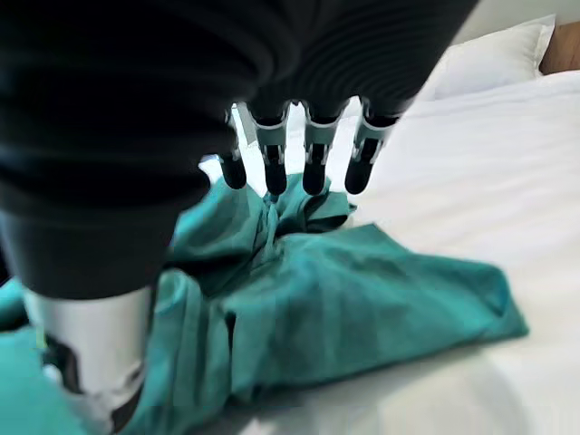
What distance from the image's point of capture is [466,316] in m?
0.178

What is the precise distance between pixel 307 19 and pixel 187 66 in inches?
1.06

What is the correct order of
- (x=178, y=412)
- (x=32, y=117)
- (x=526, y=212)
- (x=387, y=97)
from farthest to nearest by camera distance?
(x=526, y=212) → (x=178, y=412) → (x=387, y=97) → (x=32, y=117)

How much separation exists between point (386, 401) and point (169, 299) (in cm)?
13.5

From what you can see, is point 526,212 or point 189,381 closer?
point 189,381

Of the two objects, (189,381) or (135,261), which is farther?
(189,381)

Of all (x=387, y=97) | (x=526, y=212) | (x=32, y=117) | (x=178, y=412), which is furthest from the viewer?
(x=526, y=212)

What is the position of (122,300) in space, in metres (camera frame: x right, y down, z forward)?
(-0.037, 0.017, 0.069)

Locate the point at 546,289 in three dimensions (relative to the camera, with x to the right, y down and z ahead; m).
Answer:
(0.184, 0.040, 0.194)

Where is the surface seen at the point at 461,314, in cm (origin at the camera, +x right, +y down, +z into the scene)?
(11.5, 5.2, 17.9)

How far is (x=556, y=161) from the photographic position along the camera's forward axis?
0.329 metres

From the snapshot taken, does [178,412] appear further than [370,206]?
No

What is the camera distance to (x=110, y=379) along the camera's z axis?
0.264ft

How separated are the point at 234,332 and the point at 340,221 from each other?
0.175 m

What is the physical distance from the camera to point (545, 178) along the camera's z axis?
0.995ft

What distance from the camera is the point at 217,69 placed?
51 mm

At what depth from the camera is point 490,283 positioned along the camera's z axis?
0.189 metres

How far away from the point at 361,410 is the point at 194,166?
16.0cm

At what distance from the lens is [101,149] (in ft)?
0.160

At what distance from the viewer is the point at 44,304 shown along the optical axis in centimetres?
6.4

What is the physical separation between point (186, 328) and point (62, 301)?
104 millimetres

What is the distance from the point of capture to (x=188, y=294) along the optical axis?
0.172 metres

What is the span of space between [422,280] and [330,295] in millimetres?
65
